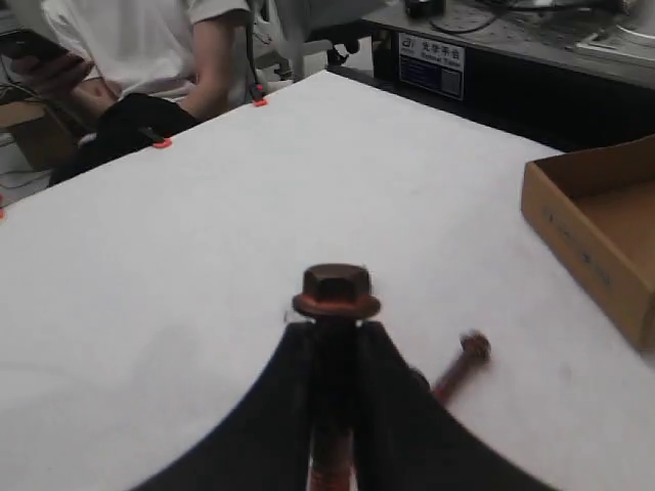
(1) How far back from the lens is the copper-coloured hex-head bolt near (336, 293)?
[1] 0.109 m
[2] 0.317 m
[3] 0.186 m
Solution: 1
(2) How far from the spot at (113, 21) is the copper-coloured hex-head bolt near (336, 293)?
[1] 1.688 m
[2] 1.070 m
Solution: 2
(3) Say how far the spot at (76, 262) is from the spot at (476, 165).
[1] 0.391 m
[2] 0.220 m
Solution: 1
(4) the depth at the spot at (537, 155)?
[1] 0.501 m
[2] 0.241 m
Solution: 1
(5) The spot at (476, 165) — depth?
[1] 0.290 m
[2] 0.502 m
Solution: 2
